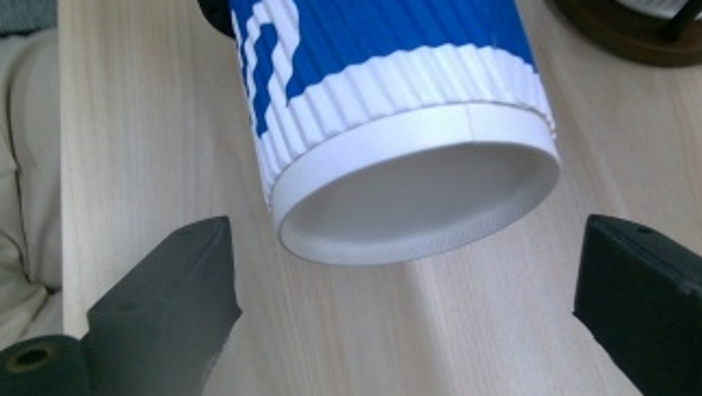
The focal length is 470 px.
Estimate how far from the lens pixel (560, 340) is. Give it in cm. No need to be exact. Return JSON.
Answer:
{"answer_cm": 17}
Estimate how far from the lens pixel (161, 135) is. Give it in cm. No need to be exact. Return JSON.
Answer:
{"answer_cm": 21}
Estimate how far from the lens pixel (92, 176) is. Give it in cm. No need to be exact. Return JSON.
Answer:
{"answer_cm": 20}
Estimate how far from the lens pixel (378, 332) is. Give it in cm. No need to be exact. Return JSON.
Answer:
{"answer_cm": 18}
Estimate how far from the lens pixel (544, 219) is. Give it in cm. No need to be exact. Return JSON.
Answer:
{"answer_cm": 19}
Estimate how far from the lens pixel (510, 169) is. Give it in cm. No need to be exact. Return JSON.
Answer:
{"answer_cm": 9}
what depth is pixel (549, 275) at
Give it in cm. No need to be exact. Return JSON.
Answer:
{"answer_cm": 18}
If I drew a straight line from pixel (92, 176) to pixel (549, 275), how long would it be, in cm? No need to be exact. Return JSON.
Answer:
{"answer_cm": 19}
